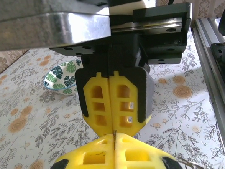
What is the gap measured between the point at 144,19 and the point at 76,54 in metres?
0.06

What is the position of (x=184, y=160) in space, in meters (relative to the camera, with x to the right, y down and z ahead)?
(0.113, 0.120, 0.231)

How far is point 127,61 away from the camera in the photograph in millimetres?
98

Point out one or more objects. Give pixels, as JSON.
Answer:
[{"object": "metal plate", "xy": [46, 25]}]

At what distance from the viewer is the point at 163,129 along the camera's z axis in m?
0.28

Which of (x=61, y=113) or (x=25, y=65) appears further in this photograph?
(x=25, y=65)

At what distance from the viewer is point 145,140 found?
26.9 centimetres

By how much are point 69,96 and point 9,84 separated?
0.26 meters

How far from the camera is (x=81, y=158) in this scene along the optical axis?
6.7 cm

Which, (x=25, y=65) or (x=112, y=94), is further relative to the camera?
(x=25, y=65)

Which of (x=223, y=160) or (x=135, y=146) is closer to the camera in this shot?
(x=135, y=146)

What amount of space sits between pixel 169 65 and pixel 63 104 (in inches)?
11.92

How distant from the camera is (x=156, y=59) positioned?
13.2cm

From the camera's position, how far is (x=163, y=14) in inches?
3.61

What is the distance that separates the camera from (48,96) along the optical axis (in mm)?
421

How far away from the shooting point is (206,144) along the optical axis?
242 mm

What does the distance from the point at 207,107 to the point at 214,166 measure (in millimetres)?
112

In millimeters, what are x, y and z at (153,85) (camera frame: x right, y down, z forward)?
(32, 1, 117)
